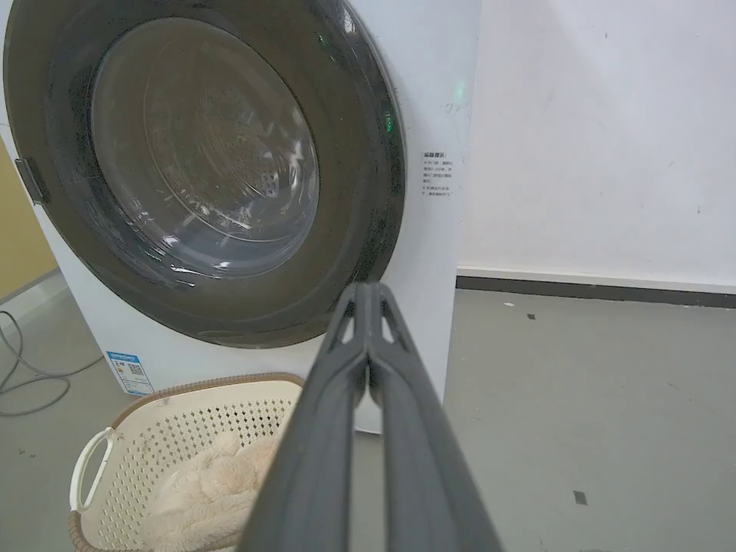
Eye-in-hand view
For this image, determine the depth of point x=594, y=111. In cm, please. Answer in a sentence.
Point x=594, y=111 appears at a camera distance of 80.0 cm.
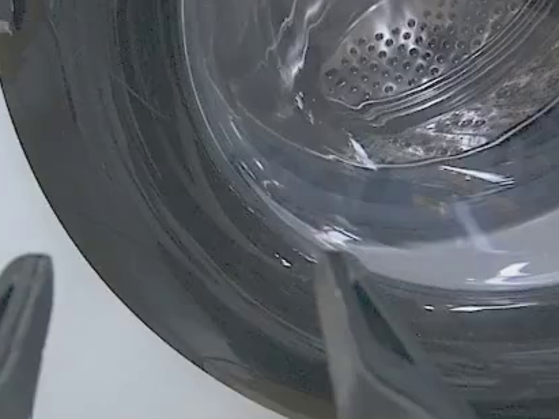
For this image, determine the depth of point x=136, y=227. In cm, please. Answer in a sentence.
Point x=136, y=227 appears at a camera distance of 41.1 cm.
